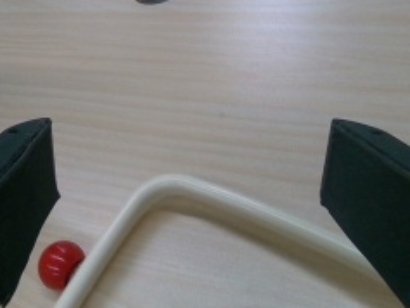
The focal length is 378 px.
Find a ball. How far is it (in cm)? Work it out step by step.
Location: (59, 264)
Opposite edges: (42, 253), (72, 272)
Size in the image = √((72 - 42)² + (272 - 253)²) = 36 px
Real size ≈ 1.9 cm
Distance = focal length · real size / size in the image = 378 · 1.9 / 36 = 19.9 cm
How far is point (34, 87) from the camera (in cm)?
31.6
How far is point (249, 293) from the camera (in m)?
0.18
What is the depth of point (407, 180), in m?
0.07
